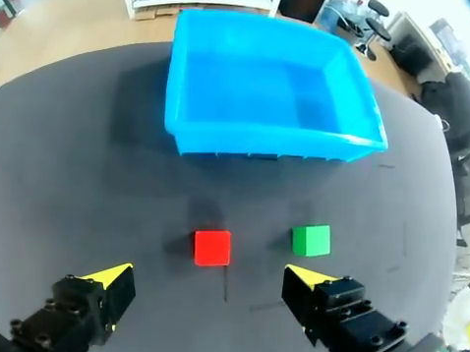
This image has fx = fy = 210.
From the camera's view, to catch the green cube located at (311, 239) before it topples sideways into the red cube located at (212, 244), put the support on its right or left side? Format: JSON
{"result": "left"}
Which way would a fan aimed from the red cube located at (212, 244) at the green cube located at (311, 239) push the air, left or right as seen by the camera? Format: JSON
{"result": "right"}
